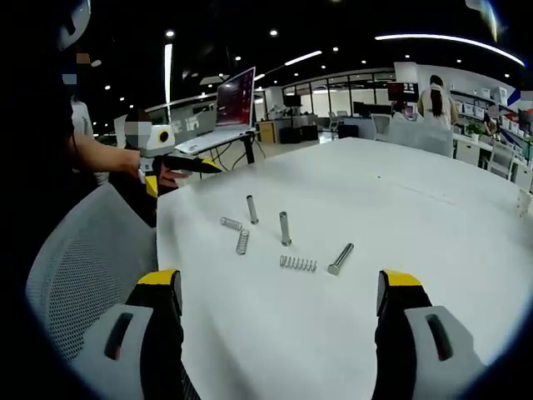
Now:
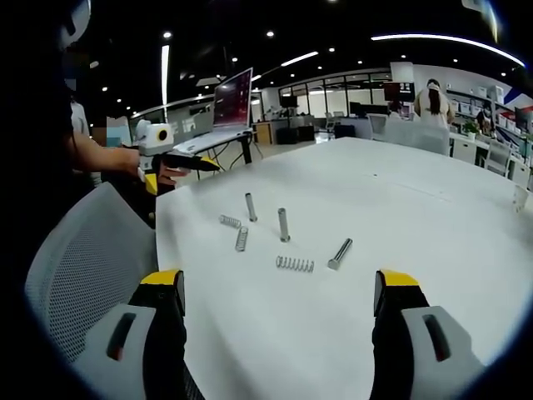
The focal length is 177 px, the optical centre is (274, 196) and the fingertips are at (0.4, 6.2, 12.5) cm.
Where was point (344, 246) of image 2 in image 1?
[345, 251]
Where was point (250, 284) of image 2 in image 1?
[251, 287]
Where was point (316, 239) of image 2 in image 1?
[318, 243]
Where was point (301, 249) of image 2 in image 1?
[302, 252]
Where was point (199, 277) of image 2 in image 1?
[199, 279]
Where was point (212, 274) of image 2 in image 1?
[214, 277]
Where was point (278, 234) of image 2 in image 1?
[279, 238]
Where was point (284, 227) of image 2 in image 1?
[285, 230]
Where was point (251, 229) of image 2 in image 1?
[253, 232]
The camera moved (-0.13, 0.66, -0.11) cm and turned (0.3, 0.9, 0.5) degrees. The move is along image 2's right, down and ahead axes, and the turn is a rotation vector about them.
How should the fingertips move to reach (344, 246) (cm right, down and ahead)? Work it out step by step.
Same point in image 1: (345, 251)
Lens distortion: small
Corrected for the turn = (345, 251) rotated by (-0.3, -0.9, -0.5) degrees = (342, 251)
Disparity in y = 251 - 246 = 5 px, too small to triangulate
Estimated depth ≈ 24.1 cm
Right of the camera ≈ 10.5 cm
Down from the camera ≈ 7.5 cm
From the fingertips = (right, down, depth) - fingertips = (10.5, 7.5, 24.1) - (0.4, 6.2, 12.5) = (10.1, 1.3, 11.6) cm
Is that point where the fingertips would close? no
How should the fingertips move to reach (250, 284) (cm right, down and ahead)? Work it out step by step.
Same point in image 1: (251, 287)
Lens distortion: small
Corrected for the turn = (251, 287) rotated by (-0.3, -0.9, -0.5) degrees = (249, 289)
Disparity in y = 289 - 284 = 5 px, too small to triangulate
Estimated depth ≈ 21.1 cm
Right of the camera ≈ -3.1 cm
Down from the camera ≈ 11.6 cm
From the fingertips = (right, down, depth) - fingertips = (-3.1, 11.6, 21.1) - (0.4, 6.2, 12.5) = (-3.5, 5.4, 8.6) cm
Is that point where the fingertips would close? no
